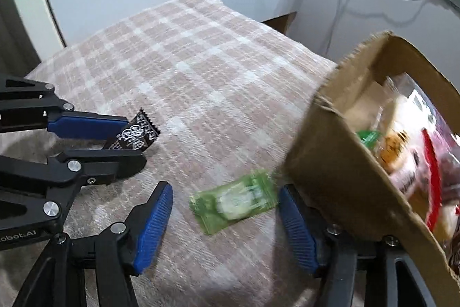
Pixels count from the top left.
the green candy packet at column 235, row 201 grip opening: 0.024 meters.
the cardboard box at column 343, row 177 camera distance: 0.083 meters.
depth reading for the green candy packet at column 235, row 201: 0.119 meters.
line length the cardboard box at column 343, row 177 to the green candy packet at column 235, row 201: 0.062 meters.
